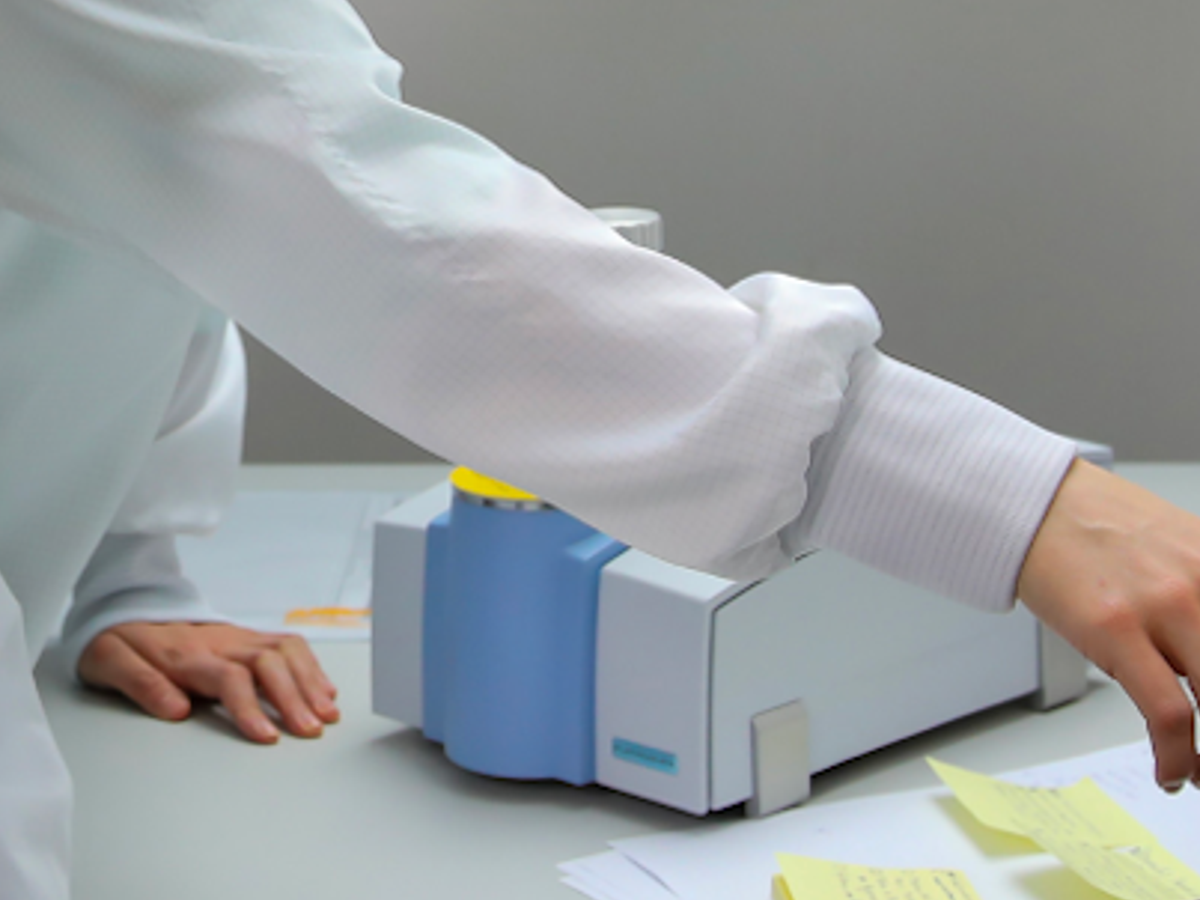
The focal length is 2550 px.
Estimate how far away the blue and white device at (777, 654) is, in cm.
121.1
